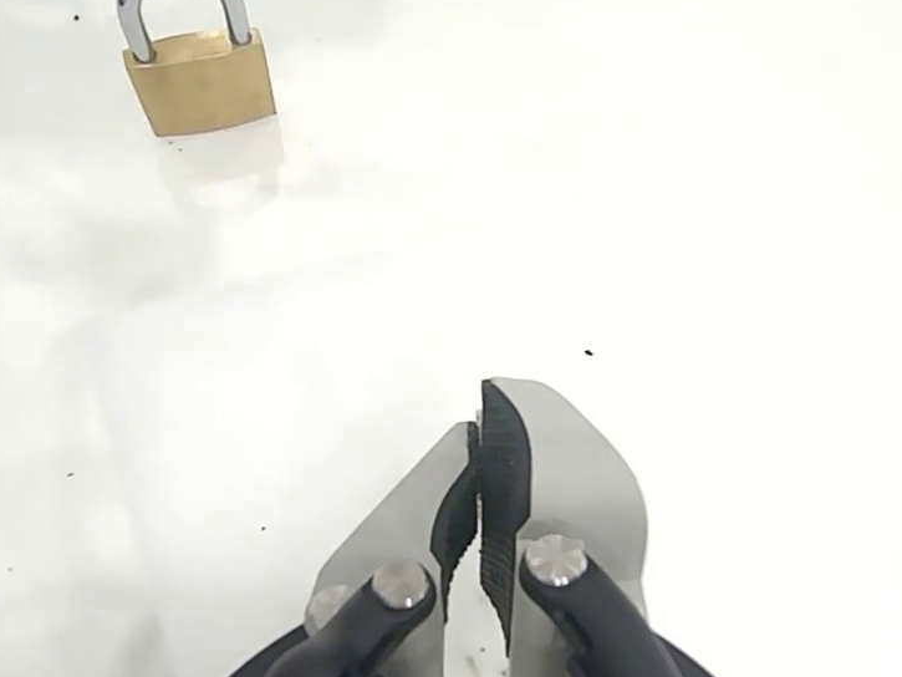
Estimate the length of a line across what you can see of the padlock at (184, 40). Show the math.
Real size ~ 4.1 cm
Opposite edges: (125, 52), (250, 27)
Apparent size = sqrt((250 - 125)**2 + (52 - 27)**2) = 127 px
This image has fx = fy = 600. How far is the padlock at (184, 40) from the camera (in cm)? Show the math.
Depth = focal length * real size / apparent size = 600 * 4.1 / 127 = 19.4 cm
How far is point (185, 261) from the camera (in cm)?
20.3
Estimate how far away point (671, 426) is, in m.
0.21
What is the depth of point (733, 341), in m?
0.23
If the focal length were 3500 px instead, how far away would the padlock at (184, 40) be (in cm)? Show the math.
Depth = focal length * real size / apparent size = 3500 * 4.1 / 127 = 113.0 cm
